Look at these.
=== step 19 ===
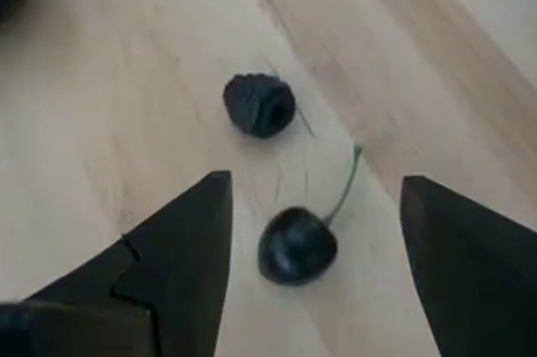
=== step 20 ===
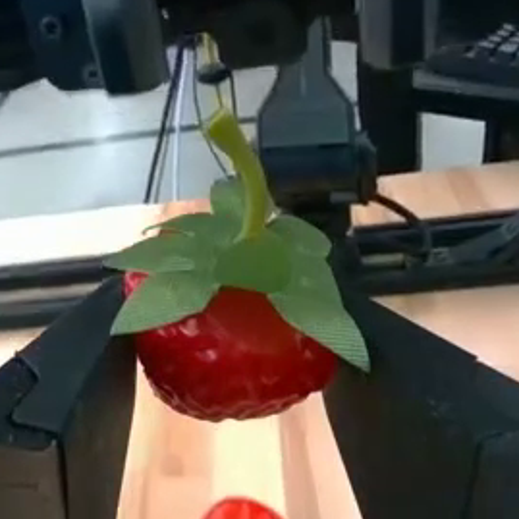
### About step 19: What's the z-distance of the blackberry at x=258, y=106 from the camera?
18.2 cm.

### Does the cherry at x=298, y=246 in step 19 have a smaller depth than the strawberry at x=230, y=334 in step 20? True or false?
False.

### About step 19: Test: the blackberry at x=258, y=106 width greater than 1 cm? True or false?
True.

